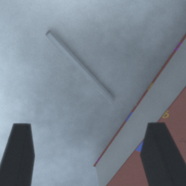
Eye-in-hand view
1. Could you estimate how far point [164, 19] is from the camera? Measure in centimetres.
Estimated at 17.4 centimetres.
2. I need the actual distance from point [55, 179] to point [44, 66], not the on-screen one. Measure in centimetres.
Looks like 13.4 centimetres.
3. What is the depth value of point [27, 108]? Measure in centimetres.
It's roughly 20.1 centimetres from the lens.
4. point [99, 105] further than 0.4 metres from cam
Nope.
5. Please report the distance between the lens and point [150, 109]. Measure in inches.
7.7 inches, roughly.
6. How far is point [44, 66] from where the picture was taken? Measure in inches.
Roughly 7.2 inches from the viewpoint.
